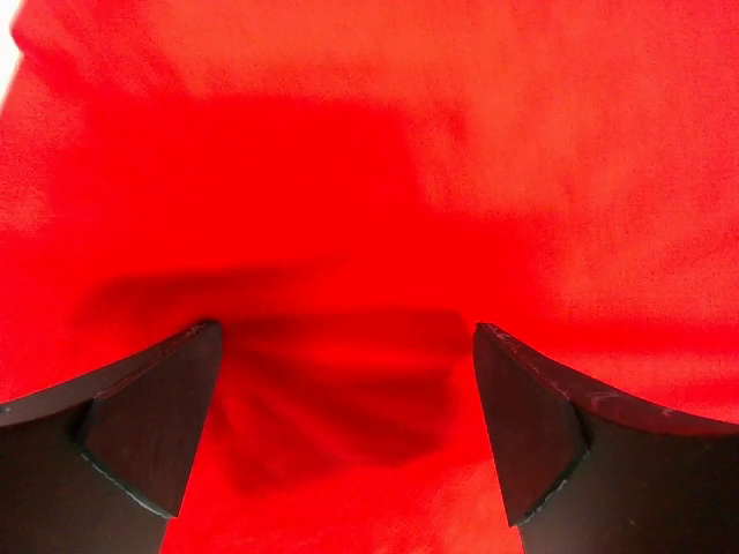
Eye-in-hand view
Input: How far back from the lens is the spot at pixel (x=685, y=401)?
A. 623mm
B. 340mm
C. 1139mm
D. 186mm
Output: D
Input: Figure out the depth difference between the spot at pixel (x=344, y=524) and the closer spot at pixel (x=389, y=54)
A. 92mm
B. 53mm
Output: B
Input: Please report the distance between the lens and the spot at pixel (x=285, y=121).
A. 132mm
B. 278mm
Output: A
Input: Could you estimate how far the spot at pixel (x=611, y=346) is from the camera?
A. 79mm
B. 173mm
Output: B
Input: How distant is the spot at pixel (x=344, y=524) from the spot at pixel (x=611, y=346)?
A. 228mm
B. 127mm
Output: B
